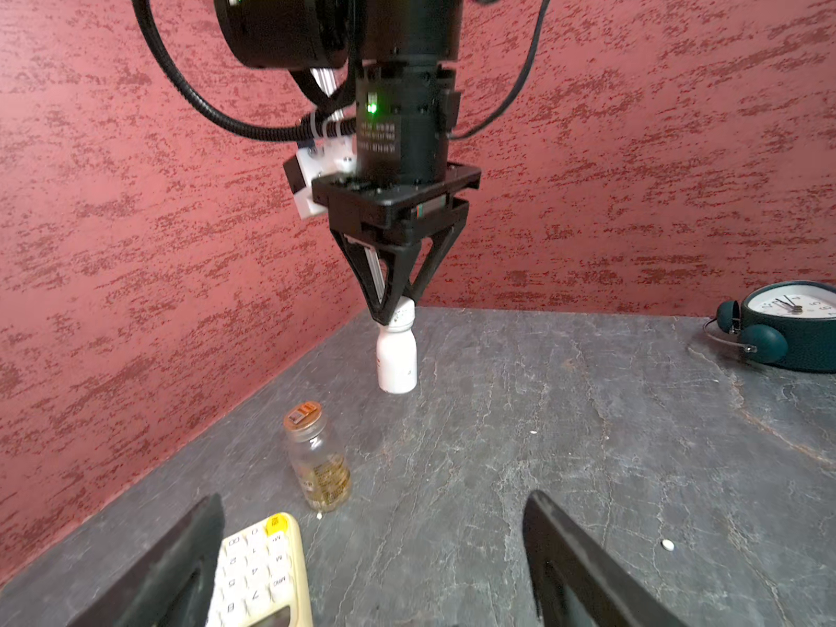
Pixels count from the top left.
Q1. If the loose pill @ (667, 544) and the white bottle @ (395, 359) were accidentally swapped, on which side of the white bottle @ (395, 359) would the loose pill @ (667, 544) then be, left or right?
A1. Left.

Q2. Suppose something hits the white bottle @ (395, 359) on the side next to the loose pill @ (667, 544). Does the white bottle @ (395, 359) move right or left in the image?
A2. Left.

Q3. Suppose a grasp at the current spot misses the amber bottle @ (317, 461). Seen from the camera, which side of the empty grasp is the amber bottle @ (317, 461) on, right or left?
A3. Left.

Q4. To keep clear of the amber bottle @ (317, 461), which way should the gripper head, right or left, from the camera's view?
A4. Right.

